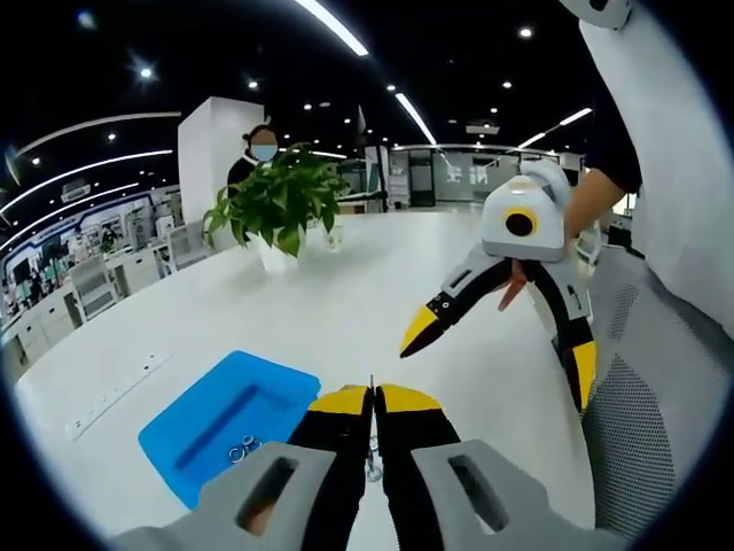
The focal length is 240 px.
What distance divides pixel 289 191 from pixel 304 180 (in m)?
0.054

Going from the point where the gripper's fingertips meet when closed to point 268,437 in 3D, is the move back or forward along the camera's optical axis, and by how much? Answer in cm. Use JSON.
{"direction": "forward", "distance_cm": 6.5}

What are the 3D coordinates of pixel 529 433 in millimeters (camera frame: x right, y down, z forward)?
(149, 149, 157)

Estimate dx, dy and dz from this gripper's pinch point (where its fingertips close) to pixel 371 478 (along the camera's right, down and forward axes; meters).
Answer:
(-0.004, 0.106, 0.031)

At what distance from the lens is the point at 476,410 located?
201 mm

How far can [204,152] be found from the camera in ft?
7.591

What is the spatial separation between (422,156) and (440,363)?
592.0 cm

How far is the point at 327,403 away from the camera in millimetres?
89

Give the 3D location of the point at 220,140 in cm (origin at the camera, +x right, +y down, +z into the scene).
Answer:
(-200.7, -179.8, 238.3)

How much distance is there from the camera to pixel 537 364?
0.240 metres

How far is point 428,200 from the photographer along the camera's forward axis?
18.280 feet

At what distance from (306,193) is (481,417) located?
1.805 ft

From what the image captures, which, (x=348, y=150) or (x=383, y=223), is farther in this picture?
(x=348, y=150)

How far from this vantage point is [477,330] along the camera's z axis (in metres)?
0.333

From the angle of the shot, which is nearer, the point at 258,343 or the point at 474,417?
the point at 474,417

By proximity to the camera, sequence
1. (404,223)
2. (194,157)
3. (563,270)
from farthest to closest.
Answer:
(194,157), (404,223), (563,270)

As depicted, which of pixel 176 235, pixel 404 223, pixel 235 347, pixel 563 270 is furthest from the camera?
pixel 176 235

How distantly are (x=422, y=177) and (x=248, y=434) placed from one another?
598.3 cm

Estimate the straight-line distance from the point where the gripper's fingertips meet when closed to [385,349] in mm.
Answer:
203

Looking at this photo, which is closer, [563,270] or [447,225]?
[563,270]

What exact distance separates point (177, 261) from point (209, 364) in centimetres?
235.4

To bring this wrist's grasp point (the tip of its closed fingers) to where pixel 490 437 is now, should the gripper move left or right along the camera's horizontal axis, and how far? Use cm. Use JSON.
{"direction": "right", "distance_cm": 10.5}

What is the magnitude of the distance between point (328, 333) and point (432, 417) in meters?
0.299

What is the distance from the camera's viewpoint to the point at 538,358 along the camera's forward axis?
249 millimetres

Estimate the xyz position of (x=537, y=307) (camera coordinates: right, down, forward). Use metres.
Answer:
(0.298, 0.056, 0.361)

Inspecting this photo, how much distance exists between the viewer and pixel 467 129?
15.534 ft

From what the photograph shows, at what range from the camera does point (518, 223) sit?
0.159 metres
